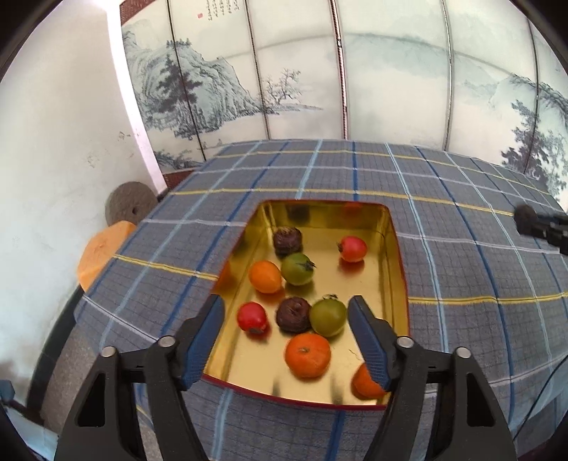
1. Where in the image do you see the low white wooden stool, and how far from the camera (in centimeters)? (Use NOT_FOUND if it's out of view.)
NOT_FOUND
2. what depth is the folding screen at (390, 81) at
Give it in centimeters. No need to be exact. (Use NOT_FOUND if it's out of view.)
65 cm.
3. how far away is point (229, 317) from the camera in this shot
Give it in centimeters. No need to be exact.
22 cm.
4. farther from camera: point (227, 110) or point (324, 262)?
Point (227, 110).
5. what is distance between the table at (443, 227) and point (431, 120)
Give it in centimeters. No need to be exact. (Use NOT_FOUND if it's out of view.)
76 cm.
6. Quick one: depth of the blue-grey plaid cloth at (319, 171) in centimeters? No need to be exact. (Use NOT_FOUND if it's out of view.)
46 cm.
